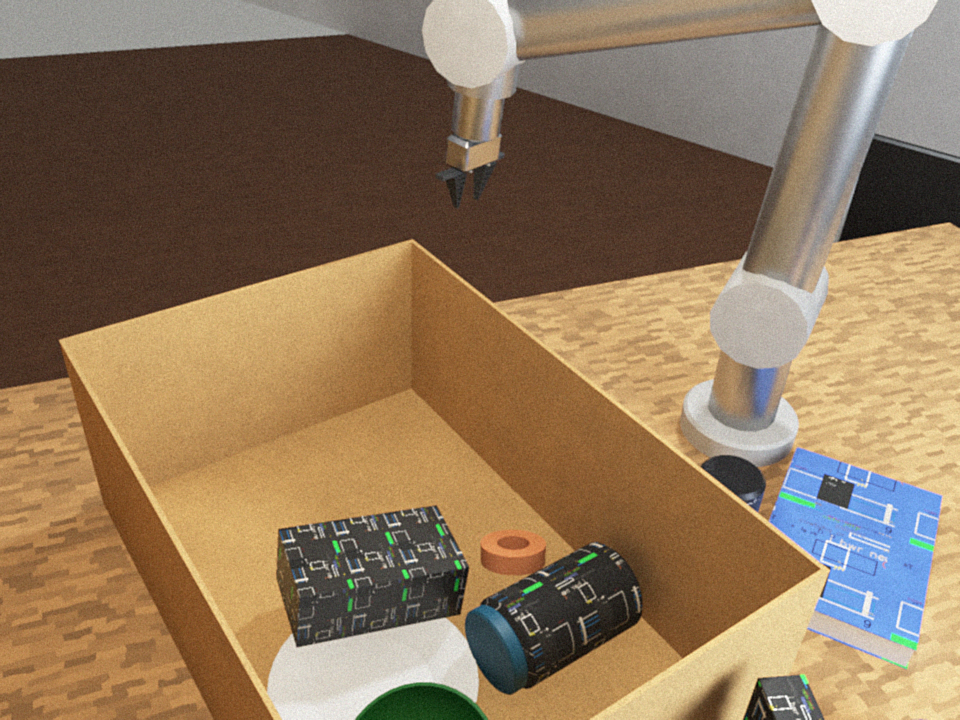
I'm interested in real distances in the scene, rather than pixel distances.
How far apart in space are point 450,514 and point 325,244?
7.374ft

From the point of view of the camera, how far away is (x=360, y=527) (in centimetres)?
89.0

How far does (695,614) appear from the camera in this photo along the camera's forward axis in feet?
2.780

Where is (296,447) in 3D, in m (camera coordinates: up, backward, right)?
(-0.105, -1.106, -0.220)

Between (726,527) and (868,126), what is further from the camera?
(868,126)

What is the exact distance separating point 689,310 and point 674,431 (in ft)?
0.968

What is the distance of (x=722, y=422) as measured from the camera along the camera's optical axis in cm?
112.5

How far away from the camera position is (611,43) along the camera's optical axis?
0.966 meters

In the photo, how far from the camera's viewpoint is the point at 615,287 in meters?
1.445

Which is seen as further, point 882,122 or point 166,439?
point 882,122

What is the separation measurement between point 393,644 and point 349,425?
0.334 meters

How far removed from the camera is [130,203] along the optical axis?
130.96 inches

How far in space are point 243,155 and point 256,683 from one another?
3.370 meters

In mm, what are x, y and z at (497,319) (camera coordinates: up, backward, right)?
(43, -975, 18)

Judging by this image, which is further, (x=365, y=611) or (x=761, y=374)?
(x=761, y=374)

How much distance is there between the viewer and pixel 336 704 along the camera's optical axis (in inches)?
32.49

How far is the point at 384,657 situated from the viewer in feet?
2.846
